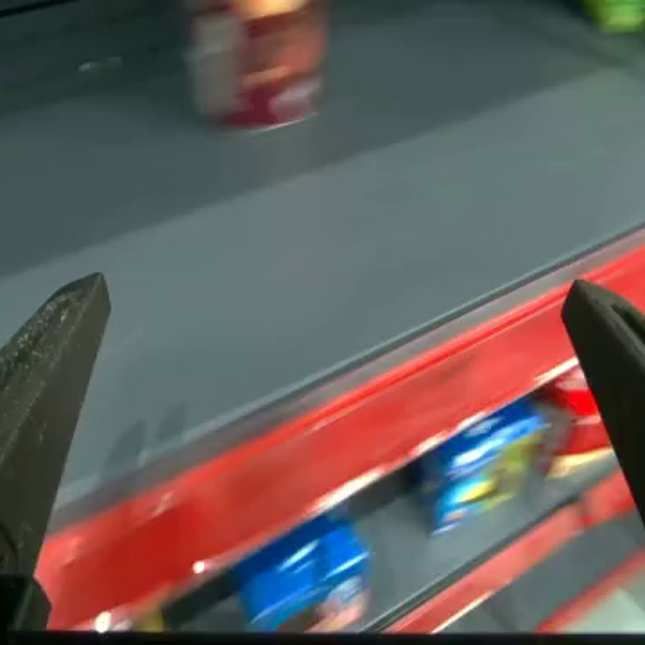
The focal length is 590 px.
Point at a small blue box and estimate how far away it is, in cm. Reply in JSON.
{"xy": [300, 579], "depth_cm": 42.4}
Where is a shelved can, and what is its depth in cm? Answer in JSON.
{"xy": [257, 36], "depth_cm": 28.9}
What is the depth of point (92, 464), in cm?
19.1
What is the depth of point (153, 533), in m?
0.188
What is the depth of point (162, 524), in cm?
18.8
